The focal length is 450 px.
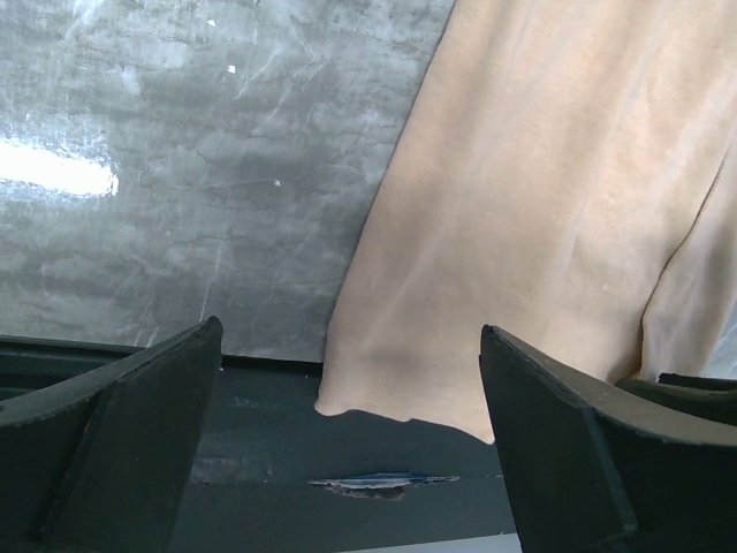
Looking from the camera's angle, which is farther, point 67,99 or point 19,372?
point 19,372

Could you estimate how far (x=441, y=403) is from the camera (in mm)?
238

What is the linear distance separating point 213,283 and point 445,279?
0.359 ft

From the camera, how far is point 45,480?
0.070m

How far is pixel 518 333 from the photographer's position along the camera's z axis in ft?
0.823

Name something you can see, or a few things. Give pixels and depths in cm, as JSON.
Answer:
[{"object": "tan cloth", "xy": [541, 207], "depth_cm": 22.8}]

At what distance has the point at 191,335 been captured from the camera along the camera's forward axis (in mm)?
128

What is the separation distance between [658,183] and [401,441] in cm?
20.2

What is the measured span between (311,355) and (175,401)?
104 mm

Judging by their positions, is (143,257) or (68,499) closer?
(68,499)

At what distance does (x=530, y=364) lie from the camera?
10.6 cm

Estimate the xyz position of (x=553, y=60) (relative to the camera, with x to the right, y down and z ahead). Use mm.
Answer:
(83, -97, 198)

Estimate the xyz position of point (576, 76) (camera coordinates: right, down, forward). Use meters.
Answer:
(0.096, -0.093, 0.205)

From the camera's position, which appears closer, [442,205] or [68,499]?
[68,499]

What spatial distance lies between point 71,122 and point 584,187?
22.8 cm

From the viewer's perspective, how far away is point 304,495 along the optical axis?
242 millimetres

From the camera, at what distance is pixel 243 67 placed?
163mm

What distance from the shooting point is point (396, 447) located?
0.254 meters
